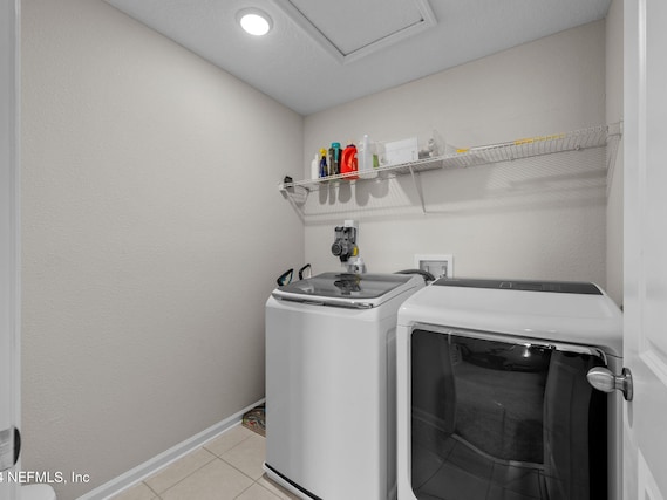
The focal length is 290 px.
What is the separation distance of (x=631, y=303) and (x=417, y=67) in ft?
6.30

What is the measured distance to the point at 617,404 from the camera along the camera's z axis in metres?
0.86

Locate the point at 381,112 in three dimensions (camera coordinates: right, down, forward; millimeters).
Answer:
(379, -1081, 2263)

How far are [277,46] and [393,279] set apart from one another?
1601 millimetres

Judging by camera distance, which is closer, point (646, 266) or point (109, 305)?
point (646, 266)

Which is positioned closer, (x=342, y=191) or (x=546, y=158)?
(x=546, y=158)

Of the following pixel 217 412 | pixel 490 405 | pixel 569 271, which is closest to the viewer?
pixel 490 405

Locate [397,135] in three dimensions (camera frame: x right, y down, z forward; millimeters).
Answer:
(491, -874, 2182)

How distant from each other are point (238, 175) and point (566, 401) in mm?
2147

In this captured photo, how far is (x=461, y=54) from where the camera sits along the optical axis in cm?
184

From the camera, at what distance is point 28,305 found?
125 centimetres

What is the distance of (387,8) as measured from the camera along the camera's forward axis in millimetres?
1517

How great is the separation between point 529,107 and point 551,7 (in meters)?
0.47

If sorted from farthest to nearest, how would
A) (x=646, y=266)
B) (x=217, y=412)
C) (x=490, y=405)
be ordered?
(x=217, y=412) → (x=490, y=405) → (x=646, y=266)

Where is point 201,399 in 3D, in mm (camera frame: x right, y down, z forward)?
(-865, 979, 1886)

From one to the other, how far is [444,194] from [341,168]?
790 millimetres

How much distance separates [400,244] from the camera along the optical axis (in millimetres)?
2178

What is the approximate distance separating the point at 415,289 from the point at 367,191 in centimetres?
101

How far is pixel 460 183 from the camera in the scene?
1.95 metres

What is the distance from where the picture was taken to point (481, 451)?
3.38ft

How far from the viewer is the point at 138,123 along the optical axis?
161cm

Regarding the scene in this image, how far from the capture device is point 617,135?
1353mm

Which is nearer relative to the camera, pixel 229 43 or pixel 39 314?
pixel 39 314
